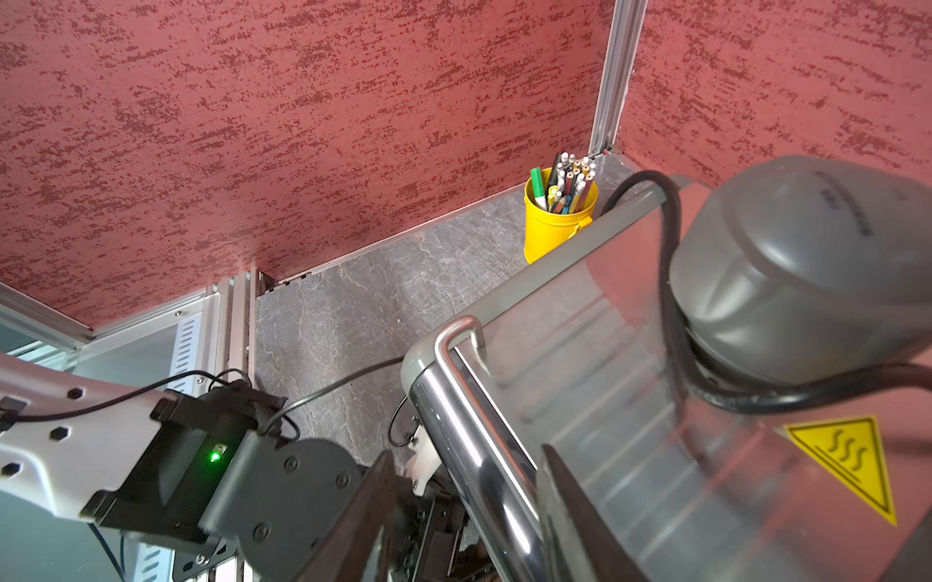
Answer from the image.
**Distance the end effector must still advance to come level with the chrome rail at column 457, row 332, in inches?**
2.2 in from the fingertips.

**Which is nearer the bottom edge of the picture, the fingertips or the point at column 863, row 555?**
The point at column 863, row 555 is nearer the bottom of the picture than the fingertips.

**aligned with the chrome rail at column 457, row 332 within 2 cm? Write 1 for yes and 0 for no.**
1

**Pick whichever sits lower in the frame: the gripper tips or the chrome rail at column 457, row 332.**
In the frame, the gripper tips appear lower than the chrome rail at column 457, row 332.

